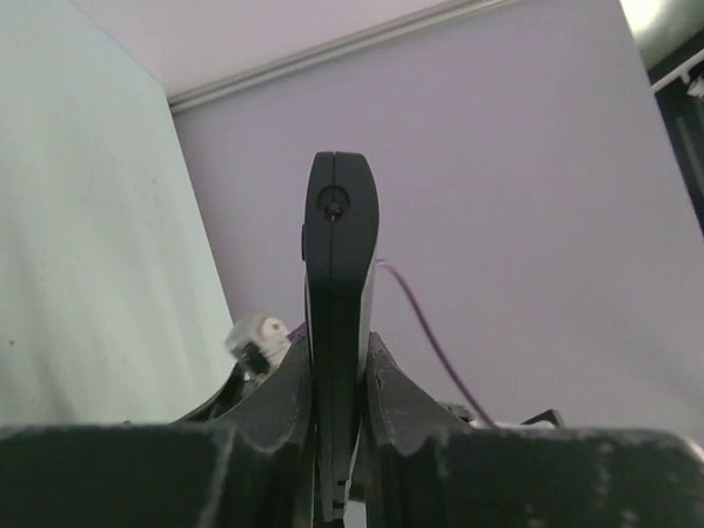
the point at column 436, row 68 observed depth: 92.7 centimetres.
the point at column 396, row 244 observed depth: 91.8 centimetres.
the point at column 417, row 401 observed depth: 8.7 centimetres.
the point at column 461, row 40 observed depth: 92.6 centimetres.
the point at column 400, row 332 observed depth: 90.9 centimetres.
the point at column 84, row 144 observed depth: 53.9 centimetres.
